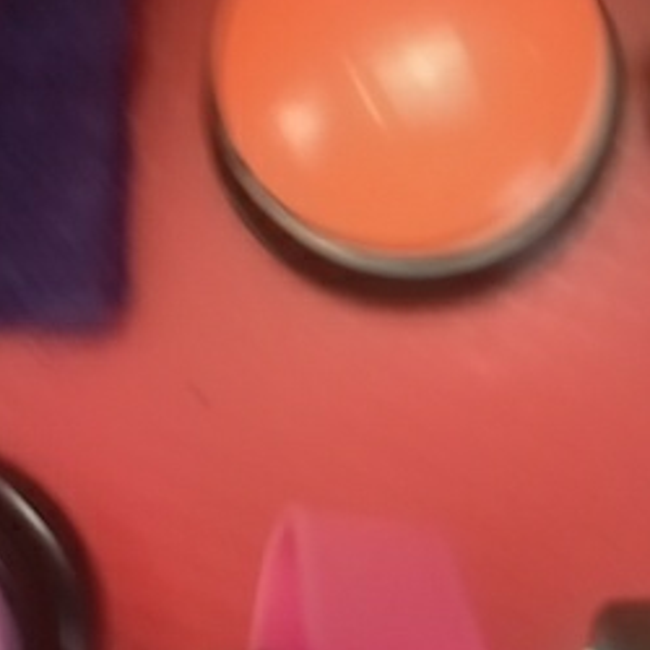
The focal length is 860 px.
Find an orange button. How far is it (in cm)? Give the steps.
Location: (414, 68)
Opposite edges: (211, 72), (614, 72)
Size in pixels = 614 - 211 = 403 px
Actual size: about 7.3 cm
Depth = focal length * actual size / size in pixels = 860 * 7.3 / 403 = 15.6 cm
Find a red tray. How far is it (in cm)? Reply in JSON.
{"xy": [609, 430], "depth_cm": 19.1}
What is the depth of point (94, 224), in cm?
17.7
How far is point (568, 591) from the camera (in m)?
0.193
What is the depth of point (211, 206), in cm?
18.7
